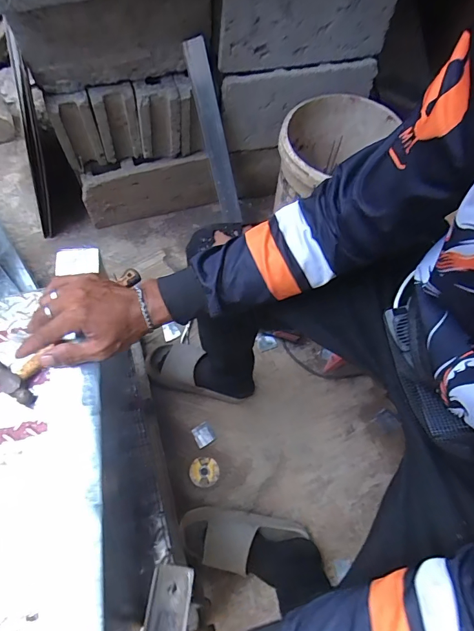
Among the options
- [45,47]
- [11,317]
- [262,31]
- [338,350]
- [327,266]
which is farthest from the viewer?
[262,31]

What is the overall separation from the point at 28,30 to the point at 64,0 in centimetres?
9.9

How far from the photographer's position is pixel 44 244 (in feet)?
3.845

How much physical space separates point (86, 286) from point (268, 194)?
1024mm

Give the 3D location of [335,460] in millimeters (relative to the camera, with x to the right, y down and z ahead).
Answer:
(233, 350, 939)

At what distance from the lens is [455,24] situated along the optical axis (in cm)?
172.5

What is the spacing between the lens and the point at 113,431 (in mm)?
624

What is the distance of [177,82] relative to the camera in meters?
0.953

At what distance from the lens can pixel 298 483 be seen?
0.911 m

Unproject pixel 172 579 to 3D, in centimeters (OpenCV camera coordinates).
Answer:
(-7.3, 29.8, 42.6)

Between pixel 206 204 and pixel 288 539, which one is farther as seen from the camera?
pixel 206 204

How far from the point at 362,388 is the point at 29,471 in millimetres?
769

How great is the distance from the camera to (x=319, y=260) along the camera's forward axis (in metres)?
0.433

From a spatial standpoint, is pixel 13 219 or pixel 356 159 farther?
pixel 13 219

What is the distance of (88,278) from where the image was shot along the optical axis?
0.425 meters

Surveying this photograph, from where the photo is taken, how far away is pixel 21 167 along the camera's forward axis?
1.304m

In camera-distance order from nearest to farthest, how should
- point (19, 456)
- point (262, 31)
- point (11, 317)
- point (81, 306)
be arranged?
point (81, 306) < point (19, 456) < point (11, 317) < point (262, 31)

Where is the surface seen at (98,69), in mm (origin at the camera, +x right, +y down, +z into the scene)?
(-310, -546, 872)

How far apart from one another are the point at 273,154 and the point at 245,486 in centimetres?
93.1

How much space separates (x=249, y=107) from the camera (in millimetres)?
1016

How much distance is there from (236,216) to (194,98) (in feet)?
1.039

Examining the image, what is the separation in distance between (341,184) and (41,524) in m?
0.626
